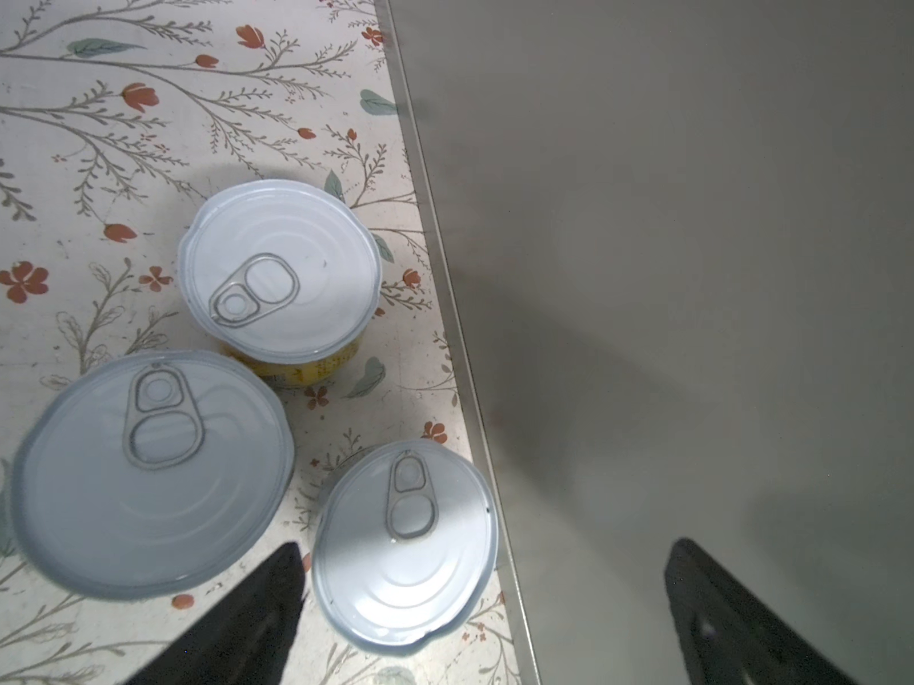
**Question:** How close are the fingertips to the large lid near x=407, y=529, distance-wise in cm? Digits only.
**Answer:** 7.1

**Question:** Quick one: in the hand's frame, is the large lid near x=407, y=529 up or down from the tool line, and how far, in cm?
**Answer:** down: 4.5

